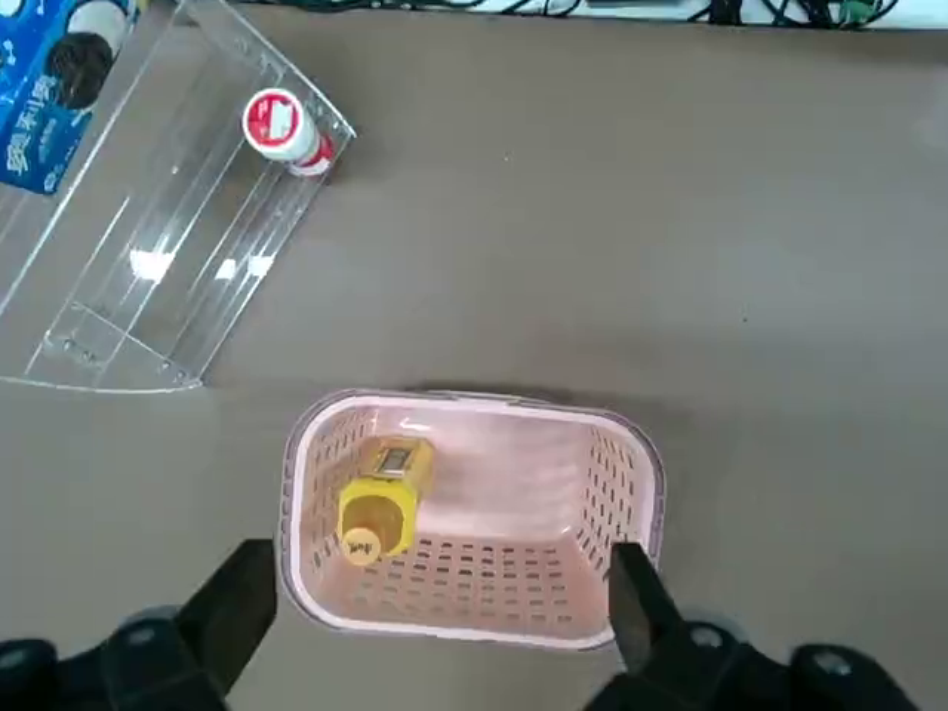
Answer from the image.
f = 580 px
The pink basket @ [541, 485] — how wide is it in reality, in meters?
0.190m
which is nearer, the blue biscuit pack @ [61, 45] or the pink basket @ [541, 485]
The blue biscuit pack
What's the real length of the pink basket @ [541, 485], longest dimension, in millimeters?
297mm
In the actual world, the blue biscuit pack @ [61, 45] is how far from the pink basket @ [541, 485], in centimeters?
53.0cm
